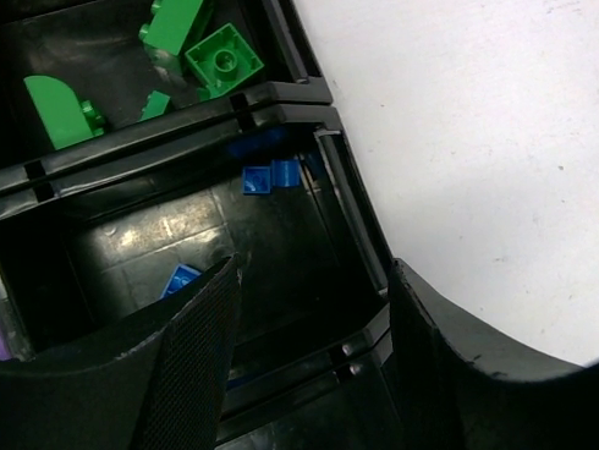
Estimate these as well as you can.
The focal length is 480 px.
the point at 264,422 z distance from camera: 21.1 cm
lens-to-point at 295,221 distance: 29.2 cm
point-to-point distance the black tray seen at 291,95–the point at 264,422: 14.9 cm
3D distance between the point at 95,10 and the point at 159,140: 12.8 cm
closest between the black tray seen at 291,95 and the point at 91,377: The point at 91,377
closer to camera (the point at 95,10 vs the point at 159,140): The point at 159,140
